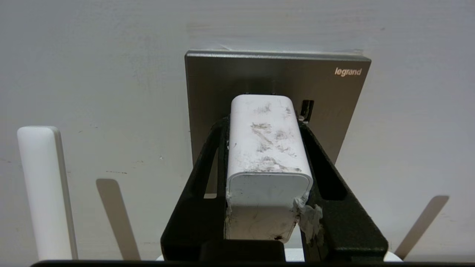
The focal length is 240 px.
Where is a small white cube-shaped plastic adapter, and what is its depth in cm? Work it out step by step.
Location: (269, 173)
Endpoints: (227, 166), (310, 170)
Apparent size = sqrt((310 - 227)^2 + (170 - 166)^2) = 83 px
Actual size ≈ 2.9 cm
Distance from the camera = focal length * actual size / apparent size = 240 * 2.9 / 83 = 8.4 cm
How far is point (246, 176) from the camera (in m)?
0.083
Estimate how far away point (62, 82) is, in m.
0.126
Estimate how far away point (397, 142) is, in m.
0.157
